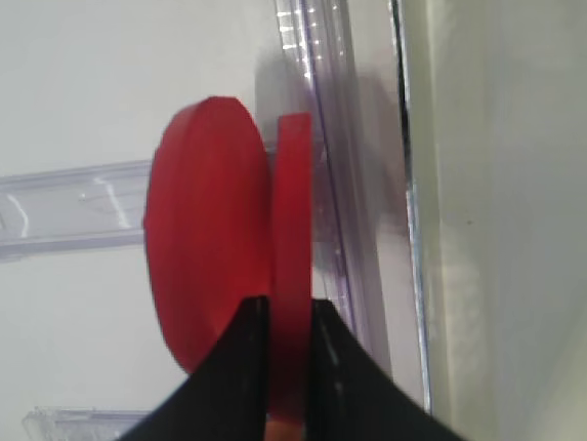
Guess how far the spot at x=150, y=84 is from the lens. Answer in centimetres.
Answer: 17.6 centimetres.
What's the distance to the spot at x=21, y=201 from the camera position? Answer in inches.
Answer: 8.2 inches.
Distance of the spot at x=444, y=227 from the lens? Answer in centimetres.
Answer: 18.0 centimetres.
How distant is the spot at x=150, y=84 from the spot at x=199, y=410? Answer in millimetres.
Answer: 133 millimetres.
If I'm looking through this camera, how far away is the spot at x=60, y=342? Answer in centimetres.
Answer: 24.0 centimetres.
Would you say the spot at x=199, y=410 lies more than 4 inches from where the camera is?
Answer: No.
